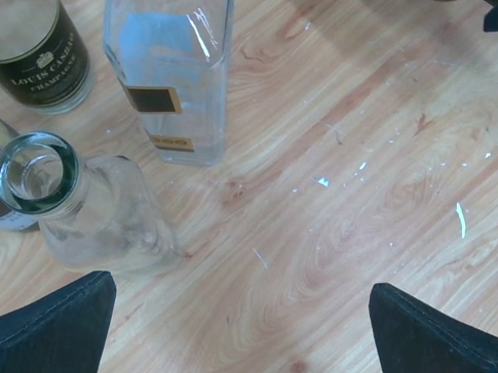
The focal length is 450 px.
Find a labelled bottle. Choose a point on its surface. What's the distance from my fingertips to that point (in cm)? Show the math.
Where the fingertips would meet: at (239, 286), depth ≈ 14.9 cm
Labelled bottle: at (165, 15), depth ≈ 21.5 cm
Ahead = object depth - fingertip depth = 21.5 - 14.9 = 6.6 cm
Right of the fingertips ≈ -3.6 cm
Down from the fingertips ≈ -12.3 cm
Straight-line distance = sqrt(ahead^2 + right^2 + down^2) = sqrt(6.6^2 + (-3.6)^2 + (-12.3)^2) = 14.4 cm
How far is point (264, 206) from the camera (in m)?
0.41
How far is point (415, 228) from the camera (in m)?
0.42
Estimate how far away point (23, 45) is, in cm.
30.7
